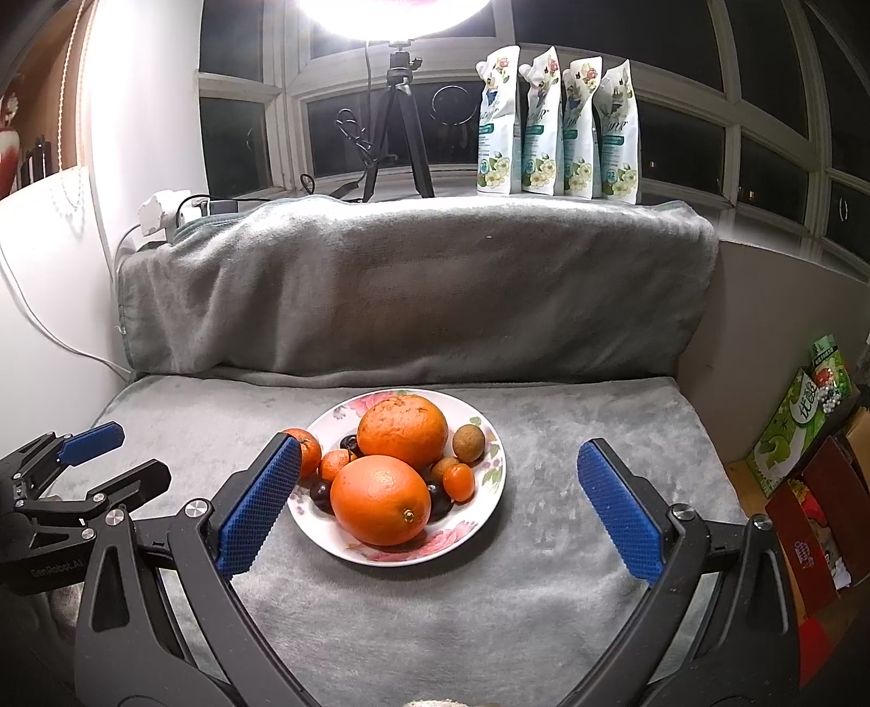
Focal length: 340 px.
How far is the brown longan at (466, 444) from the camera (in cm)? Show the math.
True size: about 2.6 cm
Endpoints: (452, 444), (485, 444)
Size in pixels = 485 - 452 = 33 px
Distance from the camera = focal length * true size / size in pixels = 340 * 2.6 / 33 = 26.8 cm
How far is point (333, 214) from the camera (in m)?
0.308
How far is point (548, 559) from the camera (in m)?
0.195
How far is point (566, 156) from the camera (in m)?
0.412
